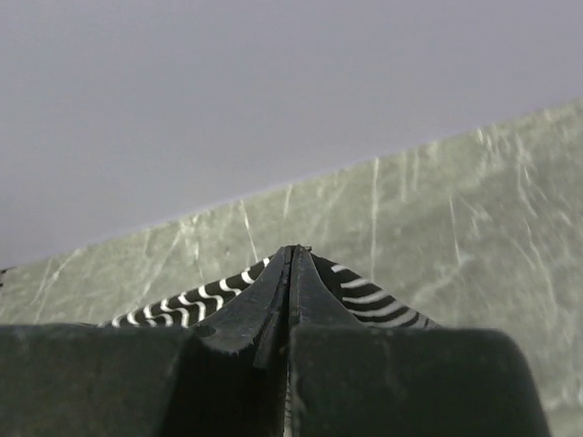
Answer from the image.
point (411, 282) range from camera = 54.8 centimeters
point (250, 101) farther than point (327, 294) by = 41.1 centimeters
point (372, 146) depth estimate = 62.2 centimeters
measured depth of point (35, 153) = 54.9 centimeters
